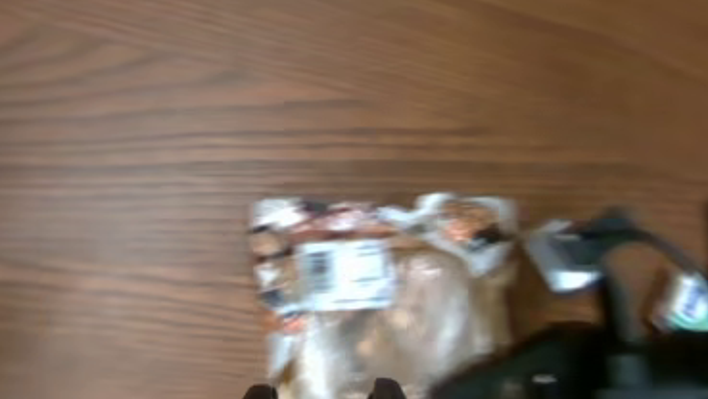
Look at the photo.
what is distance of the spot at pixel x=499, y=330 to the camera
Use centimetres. 44.3 cm.
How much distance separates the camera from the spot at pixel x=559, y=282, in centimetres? 35.2 cm.
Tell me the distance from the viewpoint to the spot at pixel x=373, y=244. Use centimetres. 39.2 cm.
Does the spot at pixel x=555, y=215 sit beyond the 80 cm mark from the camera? No.
